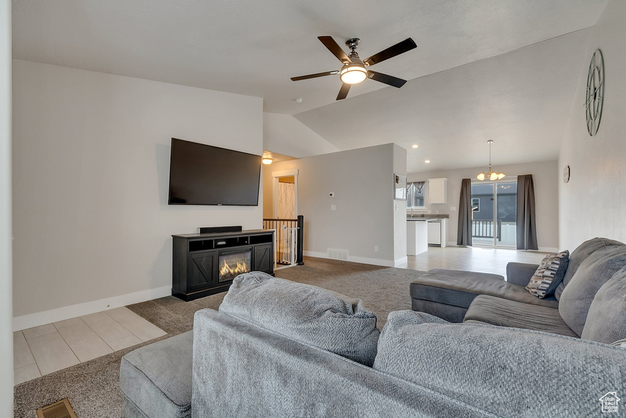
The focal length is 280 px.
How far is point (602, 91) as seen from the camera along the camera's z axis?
8.20ft

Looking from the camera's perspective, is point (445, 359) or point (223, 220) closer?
point (445, 359)

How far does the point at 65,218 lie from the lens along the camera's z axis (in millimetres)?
2809

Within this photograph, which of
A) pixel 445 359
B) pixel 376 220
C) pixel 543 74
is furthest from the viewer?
pixel 376 220

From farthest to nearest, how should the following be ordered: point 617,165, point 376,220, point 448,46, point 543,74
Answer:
1. point 376,220
2. point 543,74
3. point 448,46
4. point 617,165

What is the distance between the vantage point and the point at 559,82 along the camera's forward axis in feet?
13.6

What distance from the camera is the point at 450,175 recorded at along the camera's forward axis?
8.93 meters

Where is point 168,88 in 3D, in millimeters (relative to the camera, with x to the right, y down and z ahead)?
(-1848, -1544, 3592)

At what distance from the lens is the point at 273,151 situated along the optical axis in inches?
235

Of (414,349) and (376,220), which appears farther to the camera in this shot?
(376,220)

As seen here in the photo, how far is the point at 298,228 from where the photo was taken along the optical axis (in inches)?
221

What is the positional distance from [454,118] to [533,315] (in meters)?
4.83

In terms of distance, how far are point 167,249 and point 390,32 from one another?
11.8ft

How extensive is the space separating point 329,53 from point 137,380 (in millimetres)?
3454

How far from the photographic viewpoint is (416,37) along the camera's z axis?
306 cm

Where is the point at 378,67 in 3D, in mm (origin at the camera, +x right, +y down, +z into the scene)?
(888, -1931, 3834)

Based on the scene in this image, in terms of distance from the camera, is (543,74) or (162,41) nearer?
(162,41)

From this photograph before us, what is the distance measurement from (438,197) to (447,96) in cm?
471

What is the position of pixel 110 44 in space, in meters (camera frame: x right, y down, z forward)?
(-1.86, -1.51, 2.59)

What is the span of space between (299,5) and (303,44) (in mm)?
656

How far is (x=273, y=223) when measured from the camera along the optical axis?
6223 millimetres

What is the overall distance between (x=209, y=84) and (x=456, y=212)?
7908 millimetres

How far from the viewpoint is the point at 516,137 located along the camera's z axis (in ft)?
20.1
